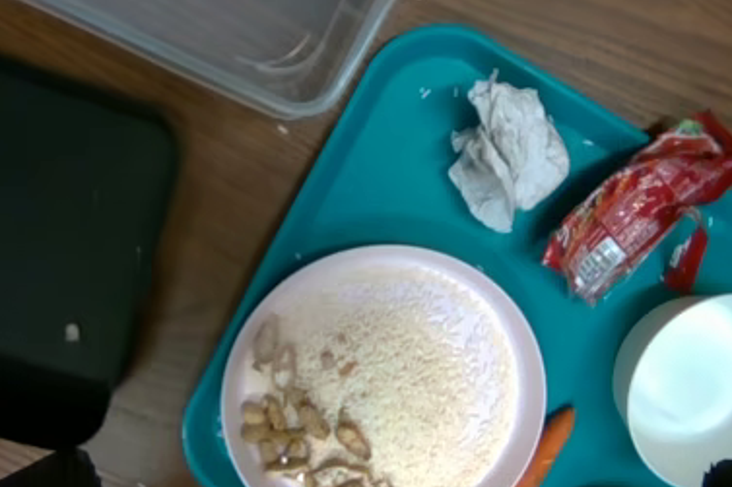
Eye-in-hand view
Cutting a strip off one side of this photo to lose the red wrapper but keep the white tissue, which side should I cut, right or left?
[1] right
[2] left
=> 1
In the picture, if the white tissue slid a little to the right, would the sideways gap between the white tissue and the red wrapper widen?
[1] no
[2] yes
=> 1
